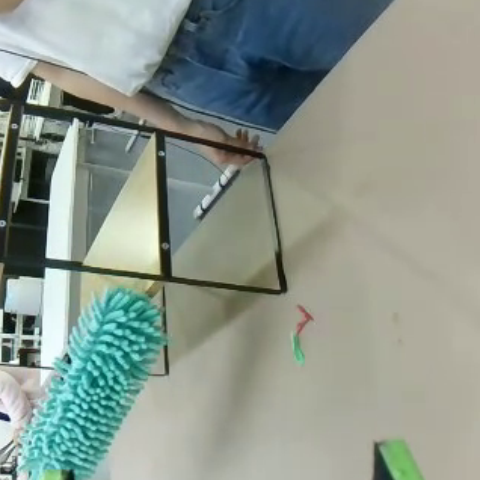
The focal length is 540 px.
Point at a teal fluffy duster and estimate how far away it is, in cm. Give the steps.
Pixel: (115, 341)
Edges: (52, 379), (124, 416)
Span in pixels = sqrt((124 - 52)^2 + (416 - 379)^2) = 81 px
Actual span ≈ 9.9 cm
Distance from the camera = focal length * actual span / span in pixels = 540 * 9.9 / 81 = 66.0 cm
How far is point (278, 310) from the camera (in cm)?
65.6
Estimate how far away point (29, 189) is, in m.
6.368
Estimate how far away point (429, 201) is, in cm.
44.4
